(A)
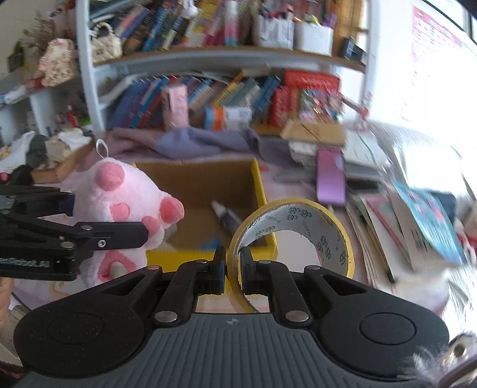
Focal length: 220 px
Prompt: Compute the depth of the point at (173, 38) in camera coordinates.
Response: 58.8 centimeters

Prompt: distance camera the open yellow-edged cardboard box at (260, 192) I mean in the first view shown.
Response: 34.4 centimeters

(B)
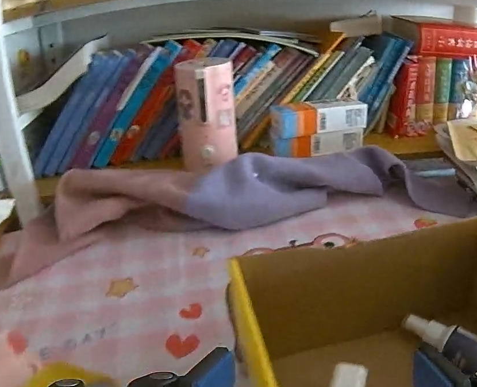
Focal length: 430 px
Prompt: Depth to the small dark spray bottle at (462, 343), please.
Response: 32.0 centimeters

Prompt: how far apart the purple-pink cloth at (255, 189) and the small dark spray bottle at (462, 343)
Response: 32.9 centimeters

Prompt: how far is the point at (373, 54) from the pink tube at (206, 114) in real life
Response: 32.1 centimeters

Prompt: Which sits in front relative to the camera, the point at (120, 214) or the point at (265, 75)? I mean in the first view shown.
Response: the point at (120, 214)

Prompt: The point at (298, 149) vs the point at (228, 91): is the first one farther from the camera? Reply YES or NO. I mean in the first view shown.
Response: NO

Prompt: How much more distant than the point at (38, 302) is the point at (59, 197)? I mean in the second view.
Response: 8.7 centimeters

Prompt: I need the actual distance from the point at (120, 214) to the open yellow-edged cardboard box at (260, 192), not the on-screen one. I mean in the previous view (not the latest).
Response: 23.7 centimeters

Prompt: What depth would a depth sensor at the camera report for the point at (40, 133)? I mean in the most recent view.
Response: 68.2 centimeters

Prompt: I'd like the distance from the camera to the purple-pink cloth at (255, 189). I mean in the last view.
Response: 56.7 centimeters

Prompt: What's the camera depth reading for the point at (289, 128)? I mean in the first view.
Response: 62.3 centimeters

